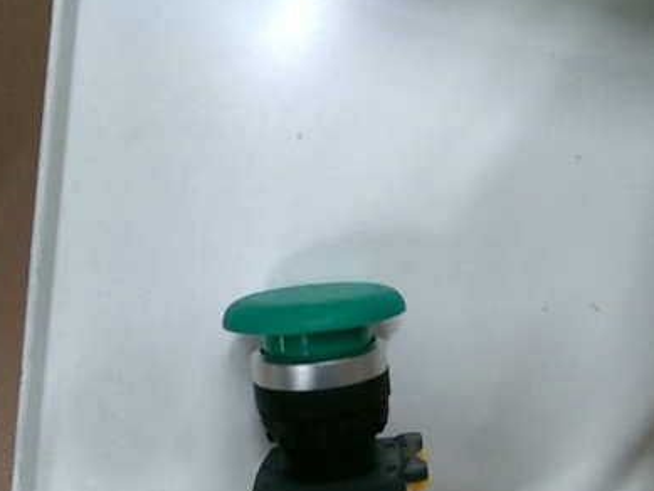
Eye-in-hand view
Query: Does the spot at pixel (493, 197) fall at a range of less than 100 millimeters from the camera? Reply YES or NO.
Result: NO
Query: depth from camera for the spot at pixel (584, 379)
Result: about 20.0 centimeters
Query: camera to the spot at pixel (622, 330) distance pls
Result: about 19.8 centimeters
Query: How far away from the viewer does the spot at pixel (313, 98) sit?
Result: about 20.0 centimeters
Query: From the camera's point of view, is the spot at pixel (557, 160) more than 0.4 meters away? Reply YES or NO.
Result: NO
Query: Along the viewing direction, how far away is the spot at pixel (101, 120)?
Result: about 20.5 centimeters
